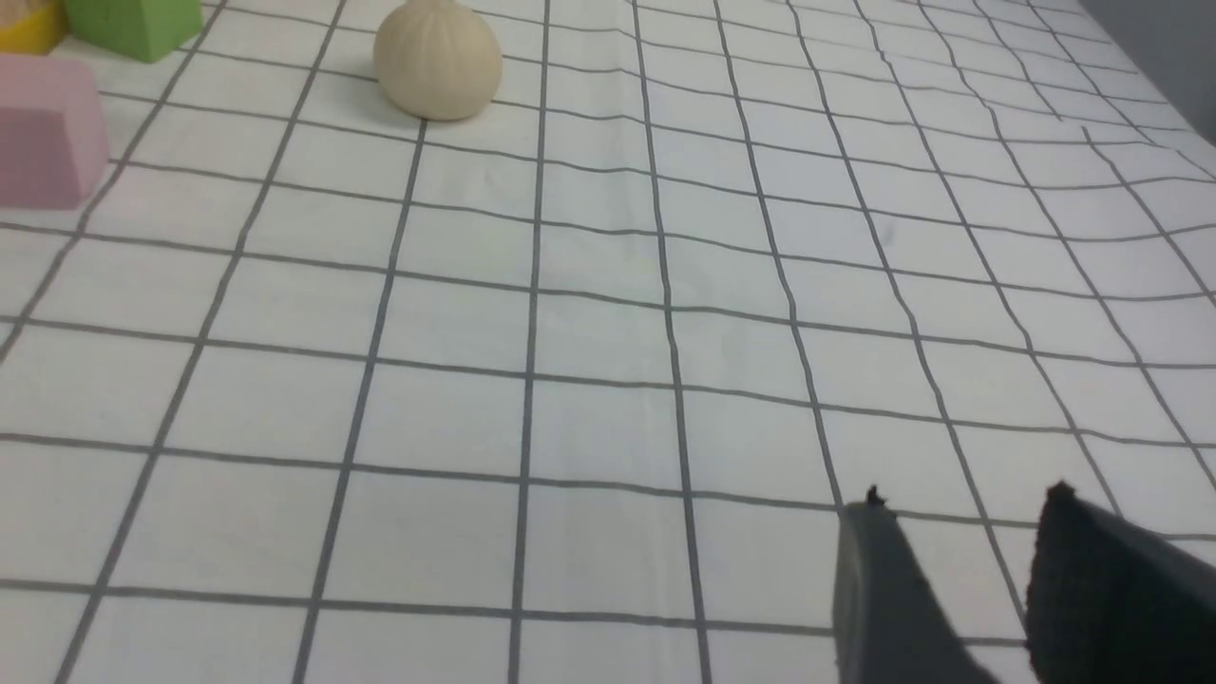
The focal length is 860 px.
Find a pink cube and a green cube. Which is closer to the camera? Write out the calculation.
Pink cube: at (52, 124), depth ≈ 26.1 cm
Green cube: at (141, 29), depth ≈ 33.8 cm
Depths: 26.1 < 33.8
Closer to the camera: pink cube
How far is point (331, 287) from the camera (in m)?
0.283
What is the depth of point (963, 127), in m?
0.446
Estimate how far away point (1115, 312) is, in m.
0.359
